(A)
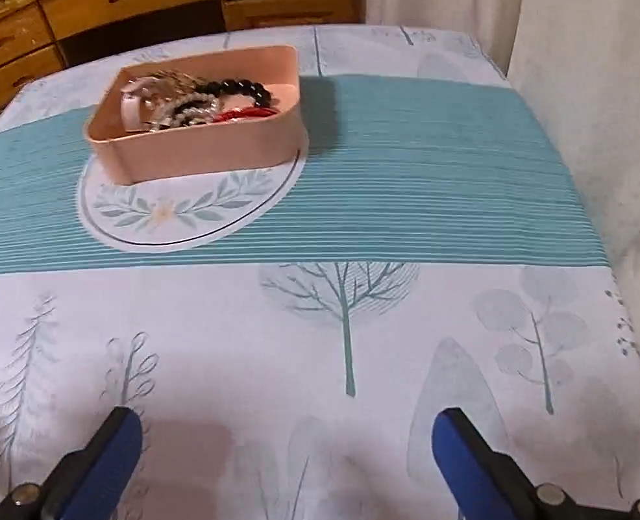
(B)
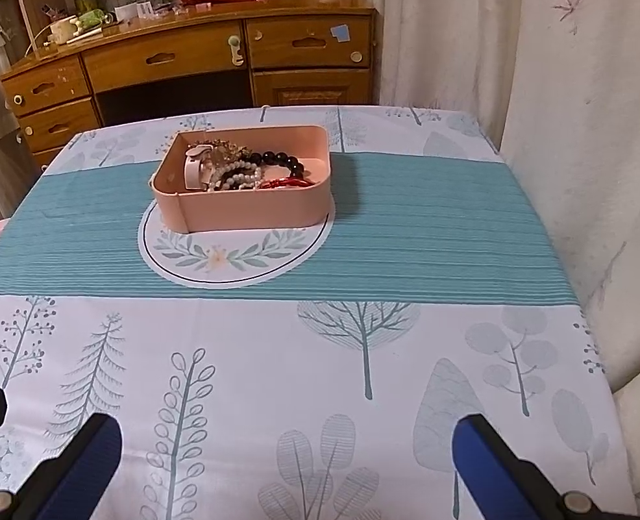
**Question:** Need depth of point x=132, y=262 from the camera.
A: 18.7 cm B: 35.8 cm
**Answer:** B: 35.8 cm

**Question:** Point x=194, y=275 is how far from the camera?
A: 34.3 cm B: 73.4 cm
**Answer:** A: 34.3 cm

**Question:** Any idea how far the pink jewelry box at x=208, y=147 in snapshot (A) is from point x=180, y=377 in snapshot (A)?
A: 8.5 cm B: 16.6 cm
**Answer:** B: 16.6 cm

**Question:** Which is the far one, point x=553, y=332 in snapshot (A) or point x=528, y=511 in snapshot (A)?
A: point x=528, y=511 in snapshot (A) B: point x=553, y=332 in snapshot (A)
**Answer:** B: point x=553, y=332 in snapshot (A)

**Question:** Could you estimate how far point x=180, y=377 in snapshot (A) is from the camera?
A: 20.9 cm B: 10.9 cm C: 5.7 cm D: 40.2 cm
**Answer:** A: 20.9 cm

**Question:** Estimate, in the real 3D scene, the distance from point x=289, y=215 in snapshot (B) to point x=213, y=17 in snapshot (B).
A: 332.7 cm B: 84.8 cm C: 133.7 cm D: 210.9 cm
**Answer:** B: 84.8 cm

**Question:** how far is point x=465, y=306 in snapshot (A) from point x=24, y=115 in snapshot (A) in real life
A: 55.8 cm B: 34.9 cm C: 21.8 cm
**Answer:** A: 55.8 cm

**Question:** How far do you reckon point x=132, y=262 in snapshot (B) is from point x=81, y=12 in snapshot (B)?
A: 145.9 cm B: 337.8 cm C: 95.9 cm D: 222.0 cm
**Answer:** A: 145.9 cm

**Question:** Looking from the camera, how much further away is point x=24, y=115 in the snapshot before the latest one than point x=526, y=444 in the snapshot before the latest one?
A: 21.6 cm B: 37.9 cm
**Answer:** A: 21.6 cm

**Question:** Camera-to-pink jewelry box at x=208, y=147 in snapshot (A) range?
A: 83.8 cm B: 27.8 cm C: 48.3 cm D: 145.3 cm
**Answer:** B: 27.8 cm

